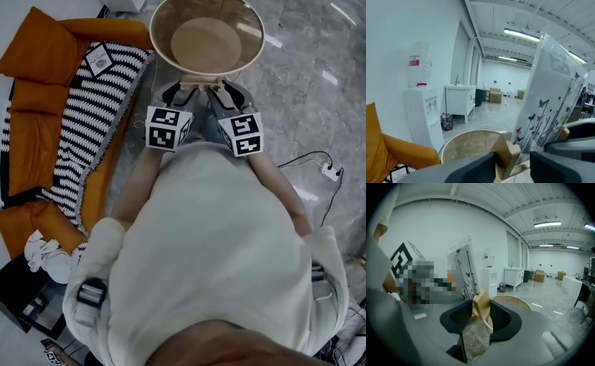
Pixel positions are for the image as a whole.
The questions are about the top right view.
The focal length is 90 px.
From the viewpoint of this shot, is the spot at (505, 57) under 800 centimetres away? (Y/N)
Y
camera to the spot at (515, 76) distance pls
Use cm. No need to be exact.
501
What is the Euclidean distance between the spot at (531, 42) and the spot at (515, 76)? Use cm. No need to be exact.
233
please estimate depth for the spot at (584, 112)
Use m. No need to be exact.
2.00
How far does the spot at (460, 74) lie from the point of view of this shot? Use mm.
3162
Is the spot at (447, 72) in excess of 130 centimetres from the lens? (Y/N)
Y
